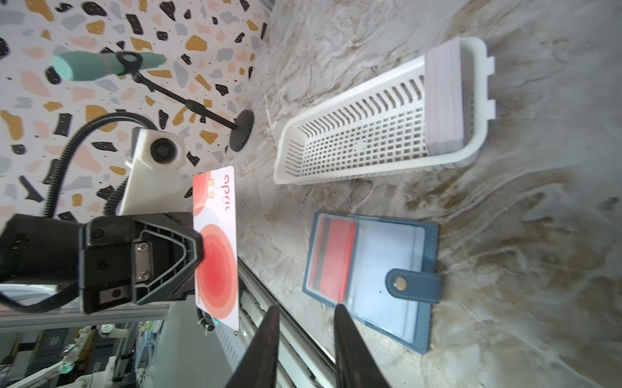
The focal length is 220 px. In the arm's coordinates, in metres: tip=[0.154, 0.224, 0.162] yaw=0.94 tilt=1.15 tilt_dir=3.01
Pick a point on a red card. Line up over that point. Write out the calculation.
Red card: at (333, 259)
Where the gripper would land: (430, 312)
Gap right in the picture ≈ -0.094 m
Gap up in the picture ≈ 0.053 m
Picture right, in the arm's axes = (cos(yaw), sin(yaw)) = (cos(0.94), sin(0.94)) = (0.590, 0.808)
Picture up, in the arm's axes = (-sin(yaw), cos(yaw)) = (-0.808, 0.590)
Move = gap right × picture right + gap up × picture up = -0.094 × (0.590, 0.808) + 0.053 × (-0.808, 0.590) = (-0.098, -0.045) m
Target = tip + move = (0.154, 0.224) + (-0.098, -0.045) = (0.056, 0.179) m
Distance to move = √((-0.098)² + (-0.045)²) = 0.108 m
Already lined up (within 0.02 m)? 0.108 ≥ 0.02, so no
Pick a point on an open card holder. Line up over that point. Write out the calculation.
Open card holder: at (387, 255)
Where the gripper would land: (430, 312)
Gap right in the picture ≈ -0.027 m
Gap up in the picture ≈ 0.047 m
Picture right, in the arm's axes = (cos(yaw), sin(yaw)) = (cos(0.94), sin(0.94)) = (0.590, 0.808)
Picture up, in the arm's axes = (-sin(yaw), cos(yaw)) = (-0.808, 0.590)
Move = gap right × picture right + gap up × picture up = -0.027 × (0.590, 0.808) + 0.047 × (-0.808, 0.590) = (-0.054, 0.006) m
Target = tip + move = (0.154, 0.224) + (-0.054, 0.006) = (0.100, 0.230) m
Distance to move = √((-0.054)² + 0.006²) = 0.054 m
Already lined up (within 0.02 m)? 0.054 ≥ 0.02, so no
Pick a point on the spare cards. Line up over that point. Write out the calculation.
Spare cards: at (444, 100)
Where the gripper would land: (430, 312)
Gap right in the picture ≈ 0.065 m
Gap up in the picture ≈ 0.135 m
Picture right, in the arm's axes = (cos(yaw), sin(yaw)) = (cos(0.94), sin(0.94)) = (0.590, 0.808)
Picture up, in the arm's axes = (-sin(yaw), cos(yaw)) = (-0.808, 0.590)
Move = gap right × picture right + gap up × picture up = 0.065 × (0.590, 0.808) + 0.135 × (-0.808, 0.590) = (-0.071, 0.132) m
Target = tip + move = (0.154, 0.224) + (-0.071, 0.132) = (0.083, 0.356) m
Distance to move = √((-0.071)² + 0.132²) = 0.150 m
Already lined up (within 0.02 m)? 0.150 ≥ 0.02, so no
